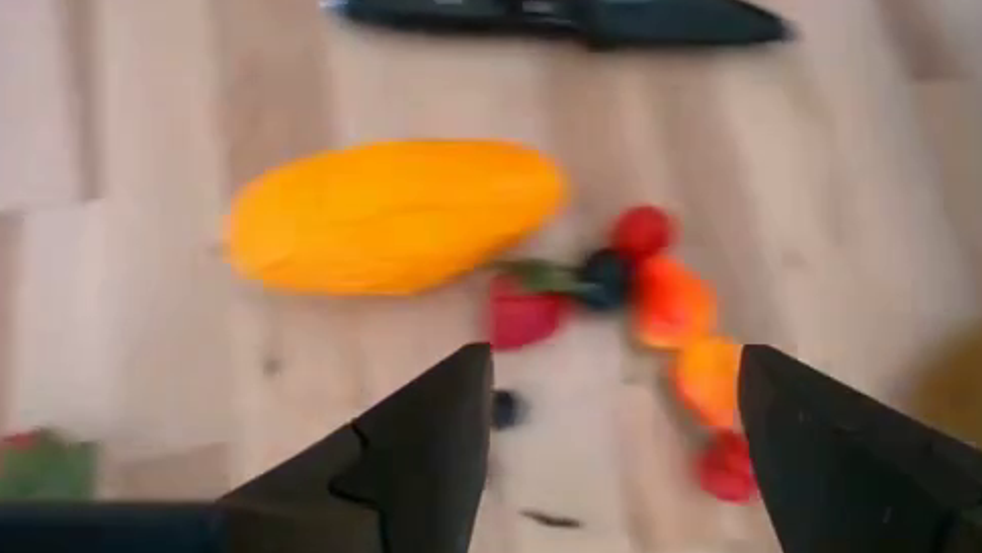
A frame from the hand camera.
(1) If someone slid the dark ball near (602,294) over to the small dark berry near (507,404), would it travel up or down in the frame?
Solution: down
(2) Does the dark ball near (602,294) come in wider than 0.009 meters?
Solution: Yes
